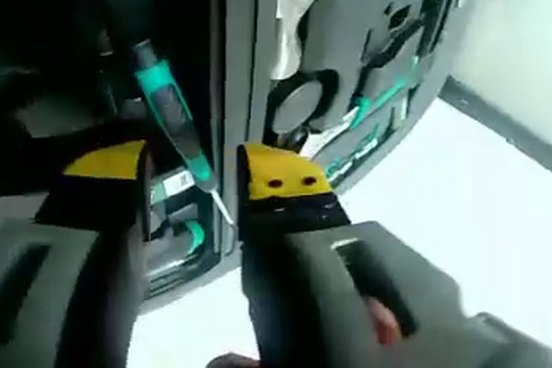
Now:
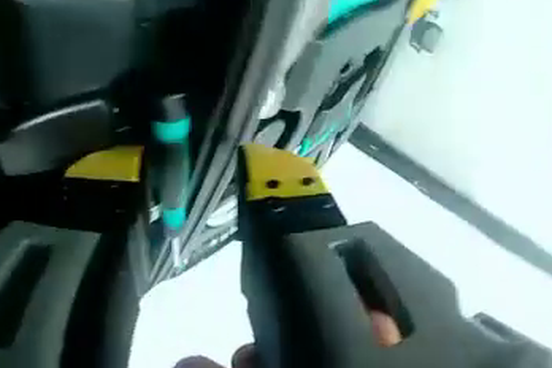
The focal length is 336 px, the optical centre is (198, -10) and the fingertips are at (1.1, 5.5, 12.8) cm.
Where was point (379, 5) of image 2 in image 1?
out of view
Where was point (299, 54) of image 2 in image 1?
[304, 12]
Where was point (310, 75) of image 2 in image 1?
[330, 32]
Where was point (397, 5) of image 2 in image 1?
out of view
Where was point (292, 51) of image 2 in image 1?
[290, 10]
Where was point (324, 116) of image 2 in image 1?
[377, 74]
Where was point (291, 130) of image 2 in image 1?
[332, 93]
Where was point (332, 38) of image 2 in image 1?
out of view
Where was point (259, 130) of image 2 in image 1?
[283, 95]
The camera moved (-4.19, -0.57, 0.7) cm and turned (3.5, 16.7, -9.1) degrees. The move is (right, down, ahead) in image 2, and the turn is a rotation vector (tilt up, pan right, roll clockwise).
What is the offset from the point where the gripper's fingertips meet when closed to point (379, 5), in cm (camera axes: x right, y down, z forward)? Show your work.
Match in image 1: out of view, so can't triangulate
Depth by eye ≈ 20.3 cm
Right of the camera ≈ 12.2 cm
Down from the camera ≈ 1.0 cm
Offset = (right, down, depth) - fingertips = (12.2, 1.0, 20.3) - (1.1, 5.5, 12.8) = (11.1, -4.5, 7.5) cm
Is that point where the fingertips would close? no
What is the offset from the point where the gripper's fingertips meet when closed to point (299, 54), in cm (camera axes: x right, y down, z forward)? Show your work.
Match in image 1: (304, 12)
Lens distortion: small
With the camera's turn undone = (304, 12) rotated by (-3.5, -16.7, 9.1) degrees = (197, 40)
Parallax in x = 197 - 299 = -102 px
Pixels from centre = 197 - 198 = -1 px
Depth = (focal length · move right - pixels from centre · move ahead) / parallax = (336 · (-4.19) - (-1) · 0.7) / (-102) = (-1407.84 - (-0.7)) / (-102) = -1407.14 / (-102) = 13.8 cm
Right of the camera ≈ 4.3 cm
Down from the camera ≈ 2.8 cm
Offset = (right, down, depth) - fingertips = (4.3, 2.8, 13.8) - (1.1, 5.5, 12.8) = (3.2, -2.7, 1.0) cm
Is that point where the fingertips would close? no
